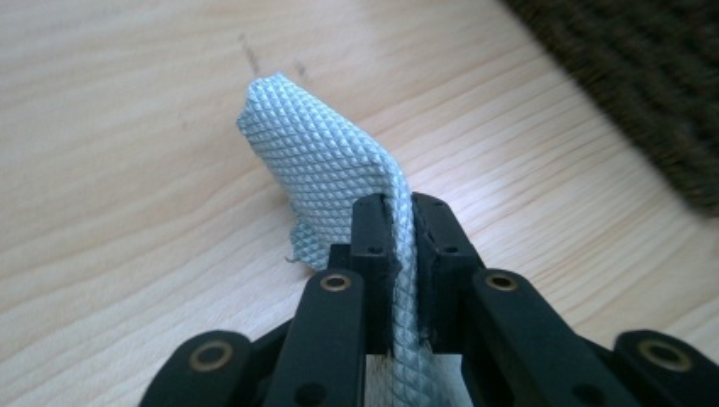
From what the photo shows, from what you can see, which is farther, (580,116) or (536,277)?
(580,116)

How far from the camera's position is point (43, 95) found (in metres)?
0.179

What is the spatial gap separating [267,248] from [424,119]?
95 millimetres

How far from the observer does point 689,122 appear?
0.153m

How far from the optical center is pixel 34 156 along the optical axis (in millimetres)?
165

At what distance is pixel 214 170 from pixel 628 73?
0.193 m

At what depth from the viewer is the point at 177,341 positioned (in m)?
0.134

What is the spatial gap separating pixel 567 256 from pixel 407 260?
3.89 inches

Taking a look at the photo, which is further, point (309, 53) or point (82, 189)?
point (309, 53)

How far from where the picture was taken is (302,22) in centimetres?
20.3

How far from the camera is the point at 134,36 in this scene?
0.197 meters

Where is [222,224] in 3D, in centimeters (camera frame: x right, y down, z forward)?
(-5.7, 0.9, 15.3)

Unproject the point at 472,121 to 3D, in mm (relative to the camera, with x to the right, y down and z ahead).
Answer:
(54, -40, 178)

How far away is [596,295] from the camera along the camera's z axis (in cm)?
14.5

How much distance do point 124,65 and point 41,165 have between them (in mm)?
63

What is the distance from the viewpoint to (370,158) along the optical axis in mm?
99

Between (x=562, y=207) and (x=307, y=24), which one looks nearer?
(x=562, y=207)

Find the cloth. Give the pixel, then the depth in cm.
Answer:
(323,161), 10.9 cm
